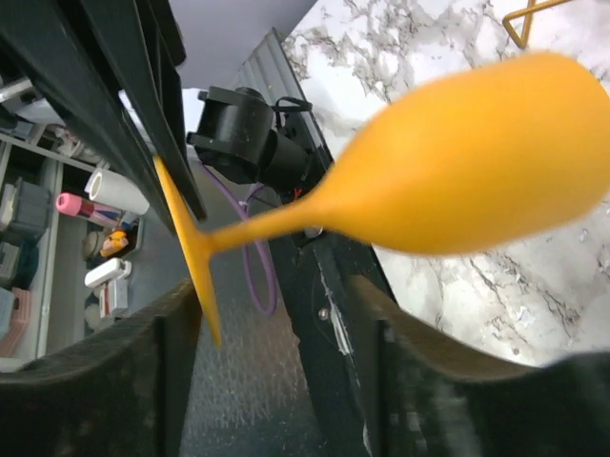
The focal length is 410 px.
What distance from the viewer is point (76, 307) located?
2159 mm

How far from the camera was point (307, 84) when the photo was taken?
0.565m

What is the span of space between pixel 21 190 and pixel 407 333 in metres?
2.583

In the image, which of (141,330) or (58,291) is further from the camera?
(58,291)

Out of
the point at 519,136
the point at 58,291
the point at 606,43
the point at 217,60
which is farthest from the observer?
the point at 58,291

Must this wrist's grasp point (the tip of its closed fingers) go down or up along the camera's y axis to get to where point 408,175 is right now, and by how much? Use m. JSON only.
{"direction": "up", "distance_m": 0.039}

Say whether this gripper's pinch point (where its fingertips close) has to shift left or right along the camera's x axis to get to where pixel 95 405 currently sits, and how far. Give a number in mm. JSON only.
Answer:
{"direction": "left", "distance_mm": 24}

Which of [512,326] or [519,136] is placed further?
[512,326]

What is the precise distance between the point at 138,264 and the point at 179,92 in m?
0.678

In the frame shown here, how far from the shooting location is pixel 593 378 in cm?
3.4

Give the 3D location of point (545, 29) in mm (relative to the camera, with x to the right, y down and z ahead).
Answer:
(201, -167, 350)

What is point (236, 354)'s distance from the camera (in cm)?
51.3

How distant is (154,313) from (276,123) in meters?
0.490

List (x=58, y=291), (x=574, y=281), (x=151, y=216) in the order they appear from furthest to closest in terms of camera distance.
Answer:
(x=58, y=291) → (x=151, y=216) → (x=574, y=281)

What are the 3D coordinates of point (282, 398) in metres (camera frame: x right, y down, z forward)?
(-0.024, 0.182, 0.441)

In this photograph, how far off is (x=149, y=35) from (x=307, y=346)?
0.353m

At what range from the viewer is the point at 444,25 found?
0.426m

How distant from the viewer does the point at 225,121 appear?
40.8 cm

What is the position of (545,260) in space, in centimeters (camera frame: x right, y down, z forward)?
(17.4, 2.3, 30.3)

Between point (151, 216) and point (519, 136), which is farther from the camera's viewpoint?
point (151, 216)

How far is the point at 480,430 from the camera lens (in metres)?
0.052

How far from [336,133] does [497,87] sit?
1.139 feet

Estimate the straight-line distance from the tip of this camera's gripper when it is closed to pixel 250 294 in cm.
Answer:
38.7

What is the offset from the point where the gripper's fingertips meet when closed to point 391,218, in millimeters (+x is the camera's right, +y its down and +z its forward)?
(43, -24, 12)

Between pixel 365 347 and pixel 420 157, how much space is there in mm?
73

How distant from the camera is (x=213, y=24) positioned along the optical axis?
63.7 cm

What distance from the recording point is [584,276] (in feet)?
0.931
